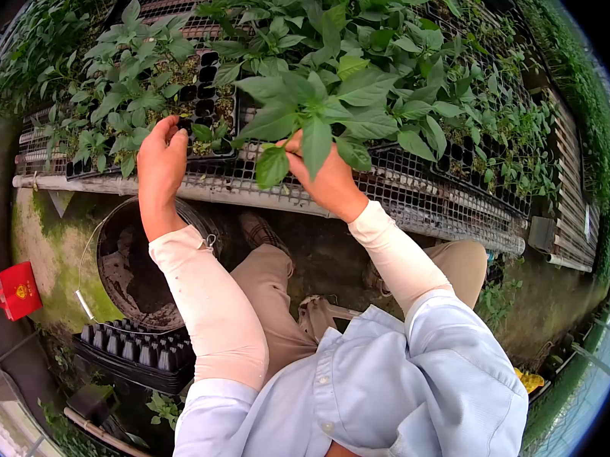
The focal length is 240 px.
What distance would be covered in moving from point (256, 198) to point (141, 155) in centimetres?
28.1

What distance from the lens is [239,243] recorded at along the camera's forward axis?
0.769 metres

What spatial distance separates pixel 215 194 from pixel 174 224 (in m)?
0.255

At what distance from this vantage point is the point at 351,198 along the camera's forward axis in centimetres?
30.6

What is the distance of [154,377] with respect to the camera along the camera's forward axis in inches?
11.32

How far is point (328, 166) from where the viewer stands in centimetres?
29.0

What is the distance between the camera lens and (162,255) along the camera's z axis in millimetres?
220

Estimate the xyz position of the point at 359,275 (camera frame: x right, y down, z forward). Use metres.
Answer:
(0.203, 0.174, 0.850)

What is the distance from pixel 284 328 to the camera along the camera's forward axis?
0.348 metres

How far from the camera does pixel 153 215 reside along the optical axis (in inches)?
8.34

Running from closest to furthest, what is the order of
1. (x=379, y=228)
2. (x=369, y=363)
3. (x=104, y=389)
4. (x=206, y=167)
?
(x=369, y=363) → (x=379, y=228) → (x=206, y=167) → (x=104, y=389)

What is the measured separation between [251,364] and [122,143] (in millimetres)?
366

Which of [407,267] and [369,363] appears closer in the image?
[369,363]

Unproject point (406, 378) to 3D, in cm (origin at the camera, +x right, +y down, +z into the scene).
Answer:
(9.4, 13.1, 16.3)

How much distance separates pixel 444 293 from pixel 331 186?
211 millimetres

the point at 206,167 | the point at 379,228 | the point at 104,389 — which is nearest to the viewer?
the point at 379,228

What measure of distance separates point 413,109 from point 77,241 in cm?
127.6

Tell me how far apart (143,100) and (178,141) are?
0.121 meters

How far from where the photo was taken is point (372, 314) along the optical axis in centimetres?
49.6

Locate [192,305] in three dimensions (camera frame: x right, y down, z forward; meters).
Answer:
(-0.126, 0.088, 0.233)

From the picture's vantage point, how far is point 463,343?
15.5cm
